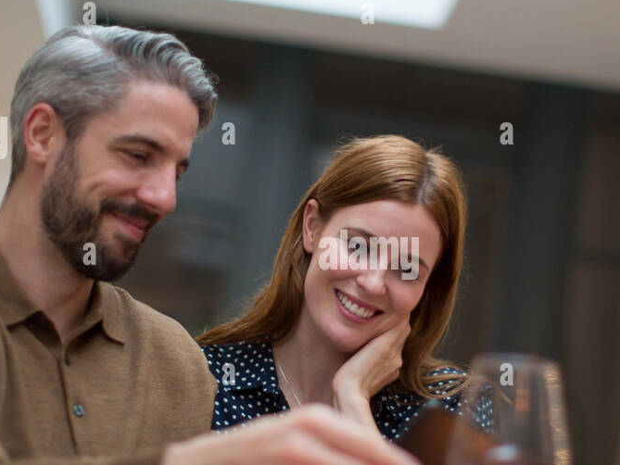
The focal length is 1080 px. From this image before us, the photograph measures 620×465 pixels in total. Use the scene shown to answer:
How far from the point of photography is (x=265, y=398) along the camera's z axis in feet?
5.82

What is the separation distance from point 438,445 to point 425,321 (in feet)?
2.53

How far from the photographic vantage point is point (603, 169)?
5.10 meters

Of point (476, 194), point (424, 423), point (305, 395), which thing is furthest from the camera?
point (476, 194)

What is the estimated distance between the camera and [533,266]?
16.1 feet

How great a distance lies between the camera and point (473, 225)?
5040mm

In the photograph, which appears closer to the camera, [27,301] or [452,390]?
[27,301]

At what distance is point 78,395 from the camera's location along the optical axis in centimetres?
132

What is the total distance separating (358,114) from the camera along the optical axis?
201 inches

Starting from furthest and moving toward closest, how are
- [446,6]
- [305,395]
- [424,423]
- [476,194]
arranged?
[476,194] > [446,6] > [305,395] > [424,423]

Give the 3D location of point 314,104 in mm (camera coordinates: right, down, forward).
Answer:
(23, -593, 5060)

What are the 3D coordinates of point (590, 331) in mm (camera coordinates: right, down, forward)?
(1305, 458, 4945)

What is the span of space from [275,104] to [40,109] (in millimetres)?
3641

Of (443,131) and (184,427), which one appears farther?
(443,131)

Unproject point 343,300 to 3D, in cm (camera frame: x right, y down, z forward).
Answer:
(6, 11, 181)

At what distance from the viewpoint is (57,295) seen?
1.37 meters

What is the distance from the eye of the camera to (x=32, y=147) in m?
1.35

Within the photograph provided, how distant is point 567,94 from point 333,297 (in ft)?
11.5

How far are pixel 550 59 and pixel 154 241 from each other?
1.91 meters

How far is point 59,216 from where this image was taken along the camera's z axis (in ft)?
4.34

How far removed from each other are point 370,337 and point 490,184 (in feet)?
11.0

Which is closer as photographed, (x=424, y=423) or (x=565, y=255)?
(x=424, y=423)

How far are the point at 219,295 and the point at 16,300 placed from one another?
142 inches
